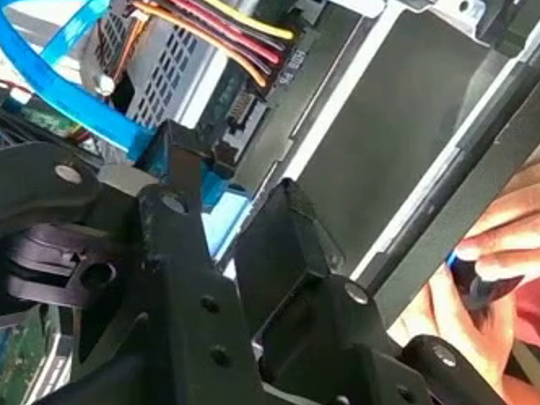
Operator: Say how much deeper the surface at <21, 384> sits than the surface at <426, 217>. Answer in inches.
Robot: about 4.4 inches
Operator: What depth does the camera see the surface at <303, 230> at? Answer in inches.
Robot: about 5.6 inches
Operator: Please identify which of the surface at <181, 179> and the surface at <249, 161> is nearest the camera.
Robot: the surface at <181, 179>
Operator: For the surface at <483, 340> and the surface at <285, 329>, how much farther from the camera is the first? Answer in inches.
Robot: about 15.5 inches
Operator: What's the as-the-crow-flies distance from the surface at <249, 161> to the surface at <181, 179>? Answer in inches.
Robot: about 3.2 inches
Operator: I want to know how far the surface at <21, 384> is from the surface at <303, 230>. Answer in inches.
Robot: about 10.2 inches
